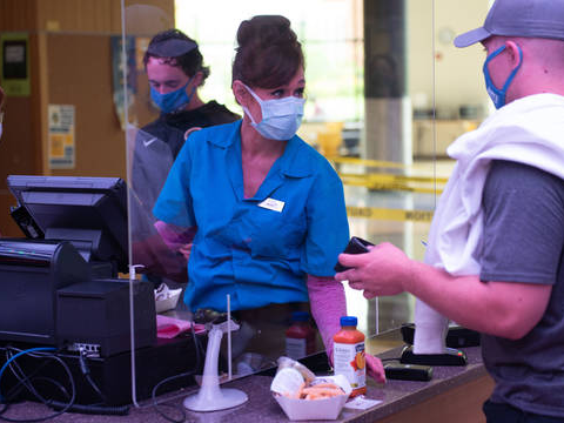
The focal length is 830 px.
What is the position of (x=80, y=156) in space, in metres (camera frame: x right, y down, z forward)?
(-1.19, -0.32, 4.85)

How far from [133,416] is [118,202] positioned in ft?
1.78

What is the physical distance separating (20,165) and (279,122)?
318 cm

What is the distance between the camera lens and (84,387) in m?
1.97

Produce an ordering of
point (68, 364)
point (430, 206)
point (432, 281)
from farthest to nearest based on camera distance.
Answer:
point (430, 206), point (68, 364), point (432, 281)

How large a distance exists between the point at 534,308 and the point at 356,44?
2.94m

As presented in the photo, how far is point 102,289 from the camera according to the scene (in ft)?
6.50

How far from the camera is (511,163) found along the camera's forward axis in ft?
4.81

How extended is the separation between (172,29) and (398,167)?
210 inches

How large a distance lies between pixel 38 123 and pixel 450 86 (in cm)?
471

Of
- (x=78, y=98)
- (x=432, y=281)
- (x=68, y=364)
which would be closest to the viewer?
(x=432, y=281)

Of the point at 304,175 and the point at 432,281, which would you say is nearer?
the point at 432,281

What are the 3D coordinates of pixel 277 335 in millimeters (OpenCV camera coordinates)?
(-11, 341, 2272)

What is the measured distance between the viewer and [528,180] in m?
1.43

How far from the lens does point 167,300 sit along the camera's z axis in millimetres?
2209

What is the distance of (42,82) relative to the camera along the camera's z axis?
4.88 m

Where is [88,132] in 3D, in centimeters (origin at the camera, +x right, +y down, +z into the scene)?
(-114, -47, 486)

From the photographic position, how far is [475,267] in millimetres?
1513

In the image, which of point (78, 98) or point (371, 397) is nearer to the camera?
point (371, 397)

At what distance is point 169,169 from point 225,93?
0.25 metres

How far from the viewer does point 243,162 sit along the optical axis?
2.18 metres

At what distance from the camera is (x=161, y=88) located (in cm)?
211
